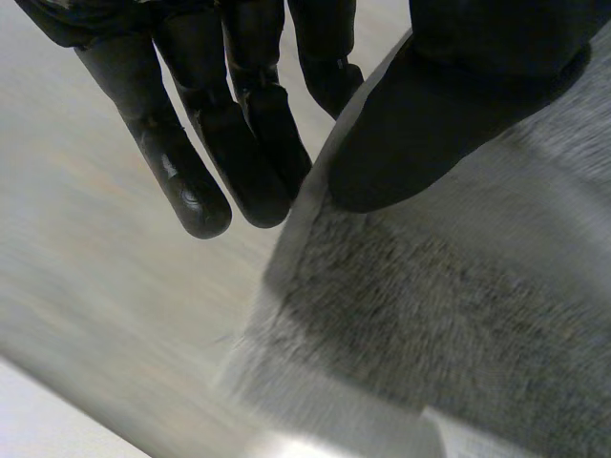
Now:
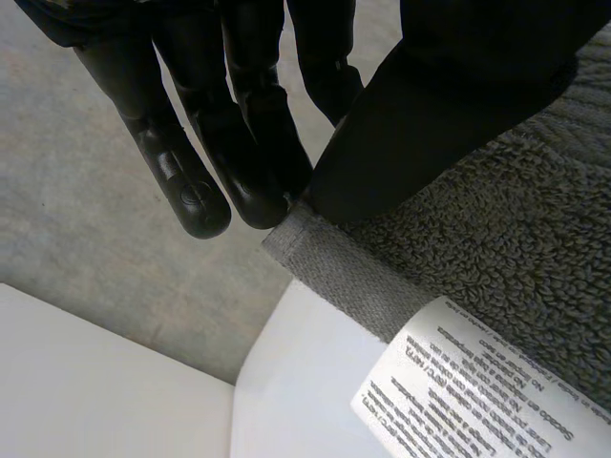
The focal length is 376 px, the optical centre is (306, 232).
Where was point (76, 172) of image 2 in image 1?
[128, 281]
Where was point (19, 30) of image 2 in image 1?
[113, 158]
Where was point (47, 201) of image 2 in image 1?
[94, 304]
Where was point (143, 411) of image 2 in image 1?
out of view
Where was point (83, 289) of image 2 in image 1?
[105, 391]
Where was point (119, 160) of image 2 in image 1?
[170, 276]
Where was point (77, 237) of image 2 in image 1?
[113, 340]
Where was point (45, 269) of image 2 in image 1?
[74, 367]
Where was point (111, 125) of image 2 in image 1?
[170, 245]
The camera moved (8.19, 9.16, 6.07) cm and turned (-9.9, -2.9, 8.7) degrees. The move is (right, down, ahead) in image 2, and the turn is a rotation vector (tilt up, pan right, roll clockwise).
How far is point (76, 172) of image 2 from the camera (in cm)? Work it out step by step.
Match in image 1: (128, 281)
Lens distortion: small
Corrected for the turn = (128, 281) rotated by (9.9, 2.9, -8.7) degrees = (157, 240)
Parallax in x = 157 - 76 = 81 px
Pixels from centre = 157 - 306 = -149 px
Depth = (focal length · move right - pixels from centre · move ahead) / parallax = (376 · 8.19 - (-149) · 6.07) / 81 = (3079.44 - (-904.43)) / 81 = 3983.87 / 81 = 49.2 cm
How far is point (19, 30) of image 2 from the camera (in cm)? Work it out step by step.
Match in image 1: (113, 158)
Lens distortion: small
Corrected for the turn = (113, 158) rotated by (9.9, 2.9, -8.7) degrees = (115, 120)
Parallax in x = 115 - 19 = 96 px
Pixels from centre = 115 - 306 = -191 px
Depth = (focal length · move right - pixels from centre · move ahead) / parallax = (376 · 8.19 - (-191) · 6.07) / 96 = (3079.44 - (-1159.37)) / 96 = 4238.81 / 96 = 44.2 cm
